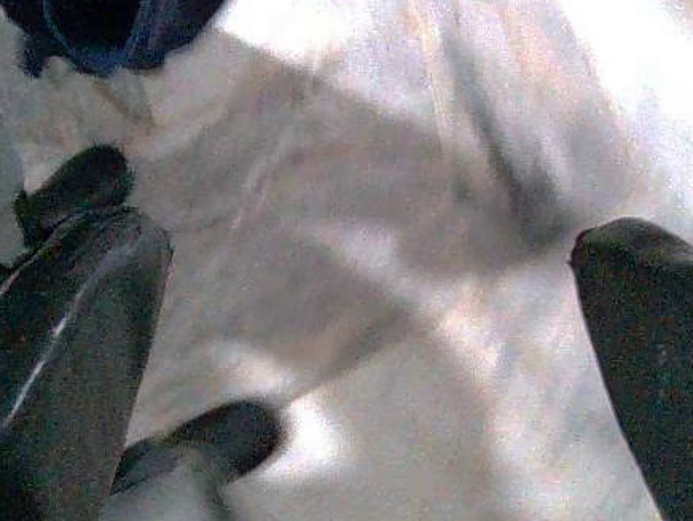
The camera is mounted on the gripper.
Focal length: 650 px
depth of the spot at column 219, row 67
Roughly 68.4 cm.

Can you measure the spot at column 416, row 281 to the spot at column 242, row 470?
Roughly 25.3 cm.

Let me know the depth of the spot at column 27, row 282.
Roughly 7.4 cm.

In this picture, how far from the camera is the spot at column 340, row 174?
Roughly 67.8 cm.

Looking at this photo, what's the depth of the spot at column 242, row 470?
Roughly 61.9 cm.

